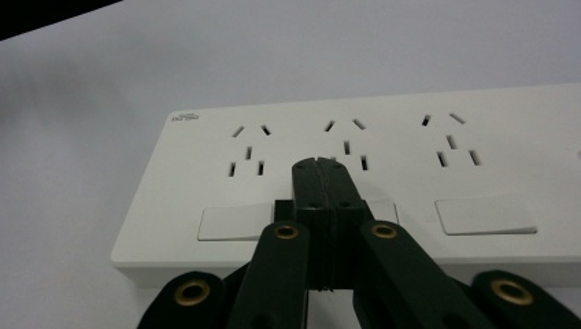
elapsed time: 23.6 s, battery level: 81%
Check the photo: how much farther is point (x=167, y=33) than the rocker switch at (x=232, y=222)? 162 mm
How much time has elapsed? The elapsed time is 23.6 s.
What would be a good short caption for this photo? Robot gripper over a white power strip
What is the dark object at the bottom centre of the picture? A black gripper
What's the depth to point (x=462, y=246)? 97 mm
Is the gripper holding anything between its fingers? No, nothing
